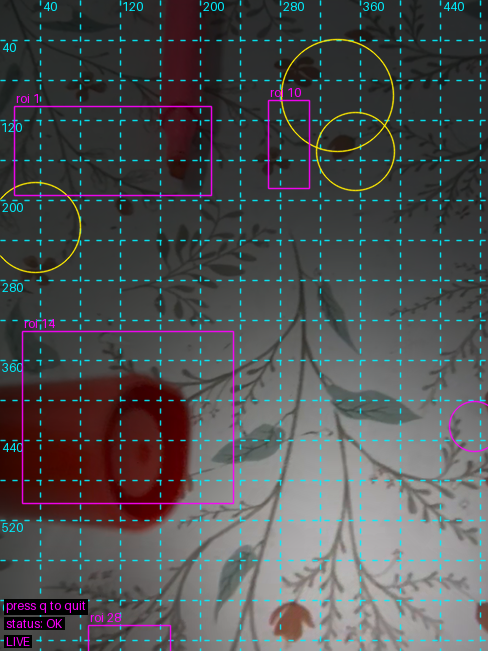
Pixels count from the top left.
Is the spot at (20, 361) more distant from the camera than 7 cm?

yes

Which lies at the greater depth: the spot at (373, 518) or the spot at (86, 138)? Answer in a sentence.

Of the pair the spot at (373, 518) and the spot at (86, 138), the one farther out is the spot at (86, 138).

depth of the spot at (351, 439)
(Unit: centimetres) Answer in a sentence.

The z-distance from the camera to the spot at (351, 439) is 16 cm.

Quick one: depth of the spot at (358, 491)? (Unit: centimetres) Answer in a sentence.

The spot at (358, 491) appears at a camera distance of 15 cm.

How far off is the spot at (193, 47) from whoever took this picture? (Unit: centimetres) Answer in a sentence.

Along the camera's viewing axis, the spot at (193, 47) is 22 cm out.

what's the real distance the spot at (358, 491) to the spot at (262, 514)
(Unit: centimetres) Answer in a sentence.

As the crow flies, the spot at (358, 491) to the spot at (262, 514) is 3 cm.

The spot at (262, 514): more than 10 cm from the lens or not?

yes

